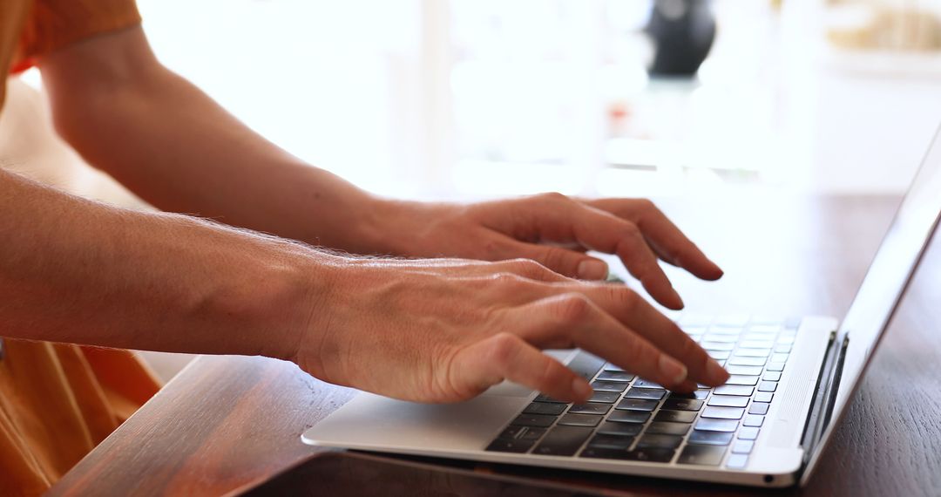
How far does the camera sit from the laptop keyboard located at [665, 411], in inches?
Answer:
I'd say 25.0 inches.
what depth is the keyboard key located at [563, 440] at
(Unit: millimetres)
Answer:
That's 607 millimetres.
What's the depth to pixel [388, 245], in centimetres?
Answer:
89.1 centimetres from the camera.
